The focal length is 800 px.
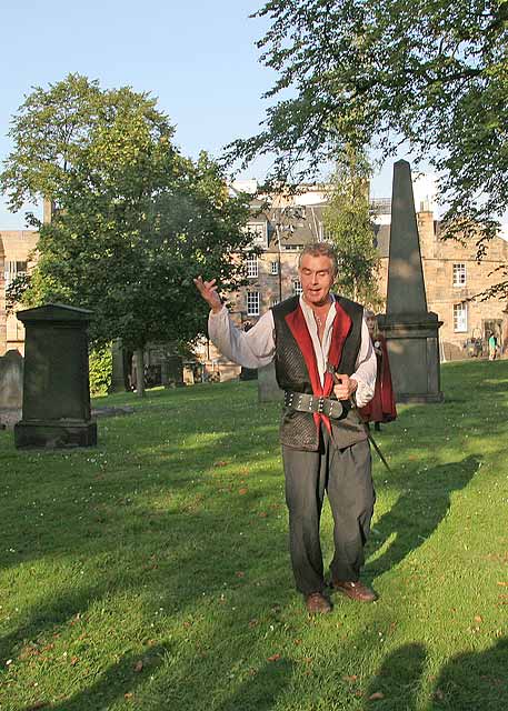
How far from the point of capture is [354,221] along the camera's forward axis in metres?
49.1

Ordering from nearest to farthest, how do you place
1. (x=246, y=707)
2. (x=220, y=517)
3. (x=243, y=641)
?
1. (x=246, y=707)
2. (x=243, y=641)
3. (x=220, y=517)

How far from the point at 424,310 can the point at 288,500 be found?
12.2 meters

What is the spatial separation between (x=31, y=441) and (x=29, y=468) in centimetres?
155

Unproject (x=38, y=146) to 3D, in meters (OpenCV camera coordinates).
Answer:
(-11.04, -10.73, 41.03)

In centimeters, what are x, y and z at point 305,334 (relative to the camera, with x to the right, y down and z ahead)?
(30, -12, 476)

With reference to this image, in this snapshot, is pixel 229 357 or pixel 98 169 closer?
pixel 229 357

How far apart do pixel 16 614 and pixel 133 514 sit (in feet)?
8.08

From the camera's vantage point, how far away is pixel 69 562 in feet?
18.8

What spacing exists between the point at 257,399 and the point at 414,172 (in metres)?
6.54

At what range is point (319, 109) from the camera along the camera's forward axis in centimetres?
1585

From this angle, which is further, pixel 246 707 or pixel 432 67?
pixel 432 67

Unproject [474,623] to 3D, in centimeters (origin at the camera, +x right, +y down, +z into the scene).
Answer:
(123, 149, 446)

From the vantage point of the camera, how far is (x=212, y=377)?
56.4m

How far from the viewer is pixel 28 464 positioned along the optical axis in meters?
9.88

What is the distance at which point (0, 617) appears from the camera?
472cm

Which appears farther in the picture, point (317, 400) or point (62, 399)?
point (62, 399)

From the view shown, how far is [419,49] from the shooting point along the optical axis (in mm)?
15492

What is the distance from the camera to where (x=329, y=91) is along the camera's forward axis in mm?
15969

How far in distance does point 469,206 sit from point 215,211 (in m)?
14.1

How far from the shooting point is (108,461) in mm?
9977

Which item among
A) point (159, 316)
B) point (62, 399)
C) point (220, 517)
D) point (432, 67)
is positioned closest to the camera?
point (220, 517)

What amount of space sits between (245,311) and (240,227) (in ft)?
94.9
